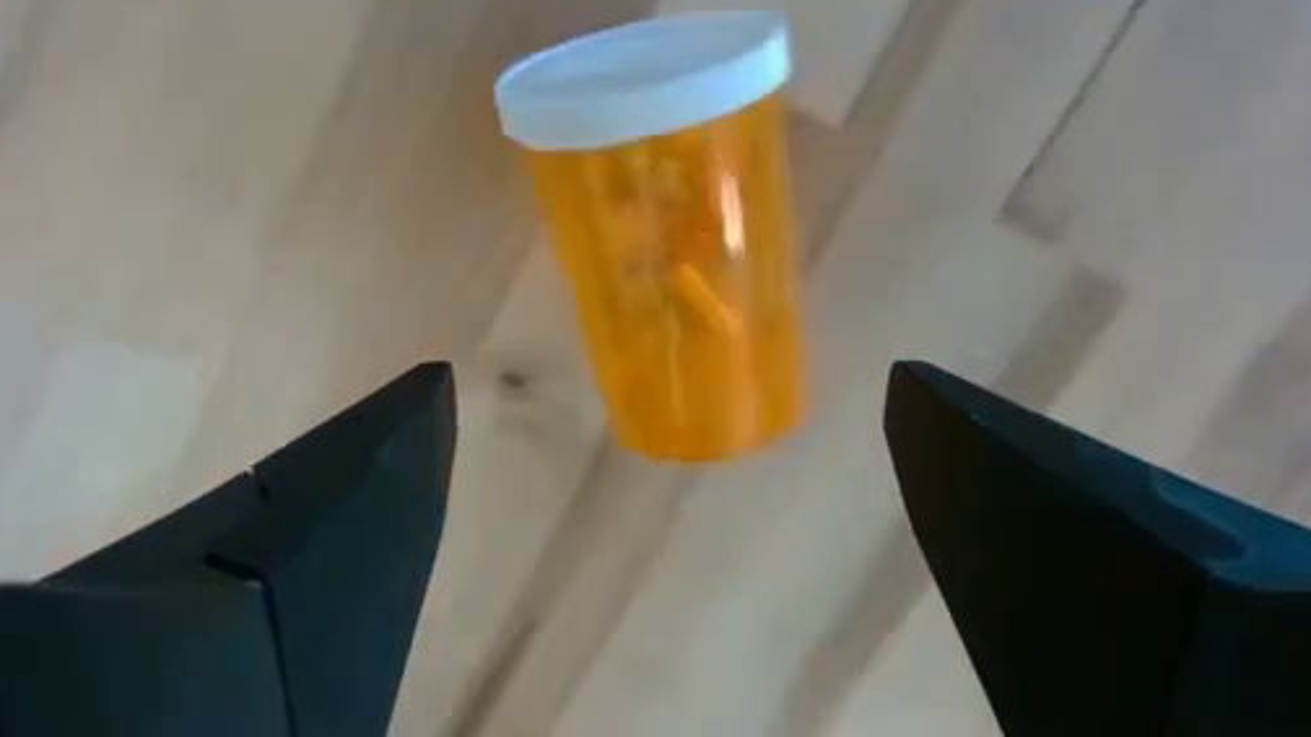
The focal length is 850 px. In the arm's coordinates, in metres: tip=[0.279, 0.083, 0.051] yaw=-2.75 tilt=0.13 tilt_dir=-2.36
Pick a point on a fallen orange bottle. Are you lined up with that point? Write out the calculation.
Fallen orange bottle: at (665, 247)
Spot straight below the gripper: (658, 329)
Gap right in the image ≈ 0.001 m
Gap up in the image ≈ 0.014 m
Image right, in the arm's axes = (cos(yaw), sin(yaw)) = (cos(-2.75), sin(-2.75)) = (-0.924, -0.382)
Image up, in the arm's axes = (-sin(yaw), cos(yaw)) = (0.382, -0.924)
Move = gap right * image right + gap up * image up = 0.001 * (-0.924, -0.382) + 0.014 * (0.382, -0.924) = (0.004, -0.013) m
New position = tip + move = (0.279, 0.083) + (0.004, -0.013) = (0.283, 0.070) m
Length of the move = sqrt(0.004^2 + (-0.013)^2) = 0.014 m
Lined up (within 0.02 m)? 0.014 < 0.02, so yes
